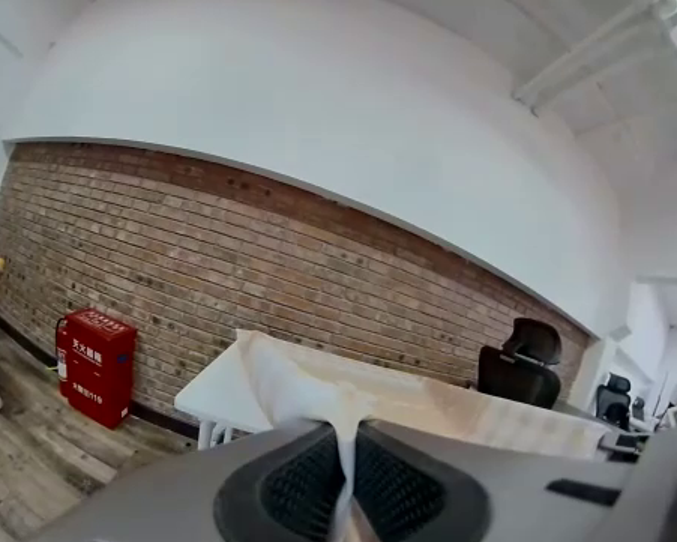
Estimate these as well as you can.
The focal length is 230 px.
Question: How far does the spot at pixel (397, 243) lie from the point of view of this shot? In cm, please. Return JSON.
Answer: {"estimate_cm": 117.8}

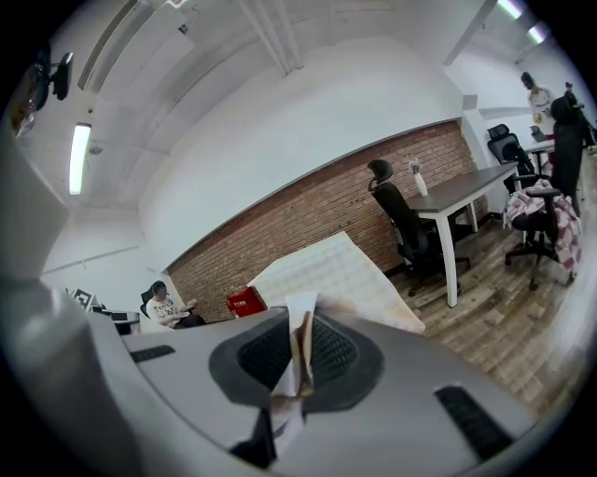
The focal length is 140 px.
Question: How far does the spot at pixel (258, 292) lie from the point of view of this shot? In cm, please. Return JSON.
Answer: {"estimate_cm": 96.9}

